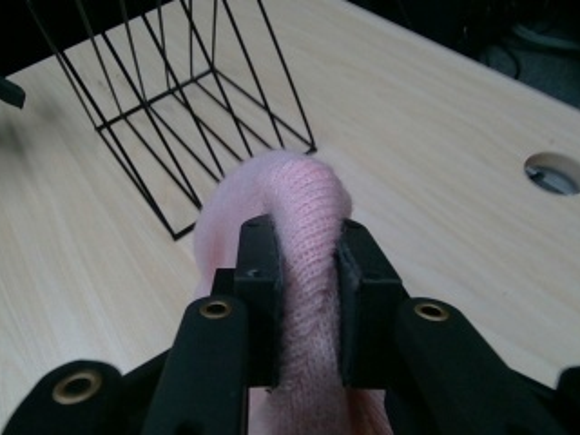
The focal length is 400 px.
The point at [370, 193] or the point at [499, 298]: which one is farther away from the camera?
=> The point at [370, 193]
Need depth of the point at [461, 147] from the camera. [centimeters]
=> Approx. 38.4 cm
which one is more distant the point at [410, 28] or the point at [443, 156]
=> The point at [410, 28]
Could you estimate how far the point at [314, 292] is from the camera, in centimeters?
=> Approx. 8.7 cm
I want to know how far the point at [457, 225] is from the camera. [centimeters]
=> Approx. 33.4 cm
